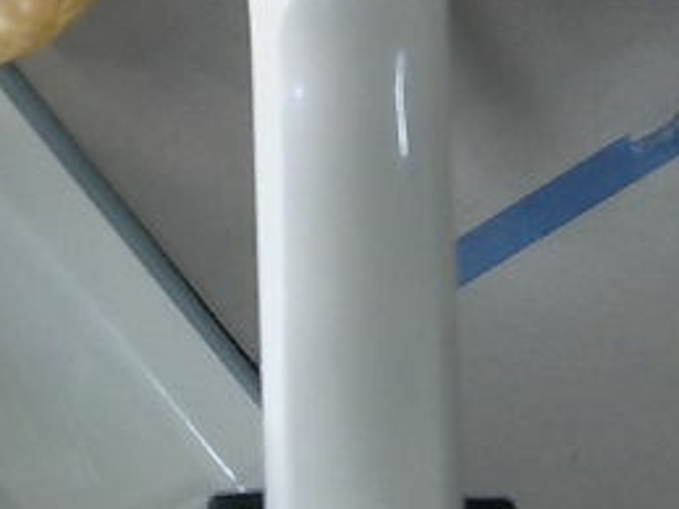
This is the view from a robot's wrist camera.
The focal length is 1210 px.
Prompt: Can you tell how far the point at (504, 484) is from the camera? Tell me briefly.
Response: The point at (504, 484) has a depth from the camera of 298 mm.

Prompt: Can you tell how far the point at (48, 187) is from the camera? Tell me briefly.
Response: The point at (48, 187) has a depth from the camera of 281 mm.

Prompt: Can you tell how far the point at (266, 45) is from the camera? Tell me briefly.
Response: The point at (266, 45) has a depth from the camera of 143 mm.

